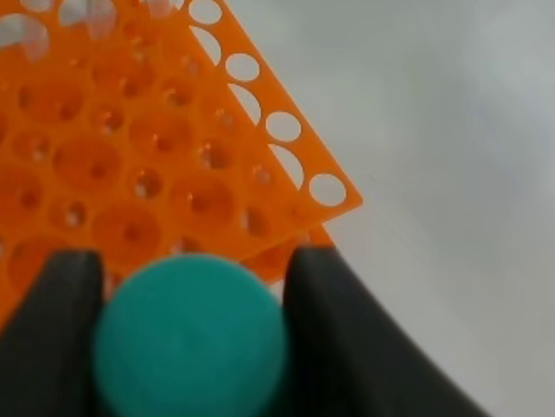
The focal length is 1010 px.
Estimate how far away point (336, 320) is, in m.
0.096
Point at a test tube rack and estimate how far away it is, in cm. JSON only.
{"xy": [134, 146], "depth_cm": 44.8}
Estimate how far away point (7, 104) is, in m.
0.445
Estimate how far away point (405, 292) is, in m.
0.466
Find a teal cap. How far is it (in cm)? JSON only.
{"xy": [189, 350], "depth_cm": 10.4}
